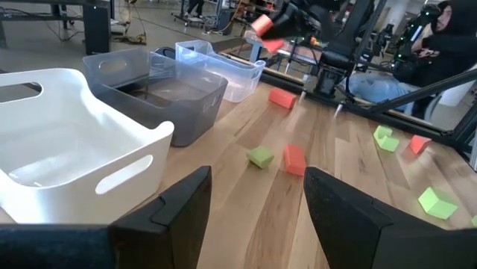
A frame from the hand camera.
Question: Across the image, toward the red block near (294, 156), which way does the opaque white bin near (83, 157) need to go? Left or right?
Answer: Right.

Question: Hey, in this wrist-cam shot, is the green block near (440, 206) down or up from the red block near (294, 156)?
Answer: Down.

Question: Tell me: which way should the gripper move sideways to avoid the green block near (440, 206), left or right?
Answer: Left.

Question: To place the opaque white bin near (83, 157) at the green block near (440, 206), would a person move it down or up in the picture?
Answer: Down.

